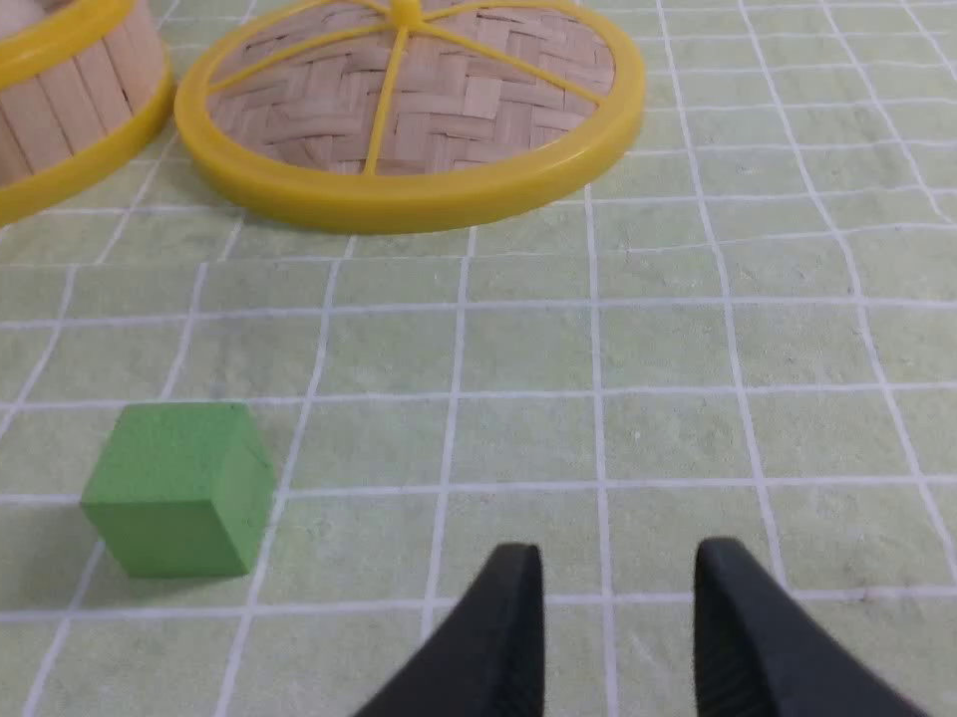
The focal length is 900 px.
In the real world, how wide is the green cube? 4.8 centimetres
